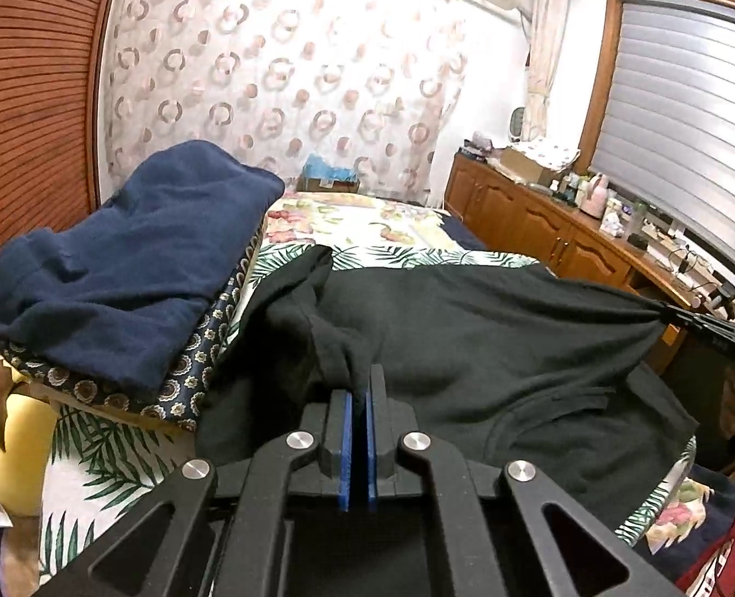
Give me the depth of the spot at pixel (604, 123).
It's roughly 140.9 cm from the lens.
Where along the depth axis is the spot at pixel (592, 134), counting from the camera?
Around 147.6 cm.
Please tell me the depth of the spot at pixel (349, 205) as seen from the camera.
Depth: 137.9 cm.
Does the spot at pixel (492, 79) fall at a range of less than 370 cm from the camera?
Yes.
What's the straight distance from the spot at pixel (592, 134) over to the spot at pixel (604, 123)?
11.5 cm or so.
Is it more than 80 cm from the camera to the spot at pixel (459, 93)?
Yes.
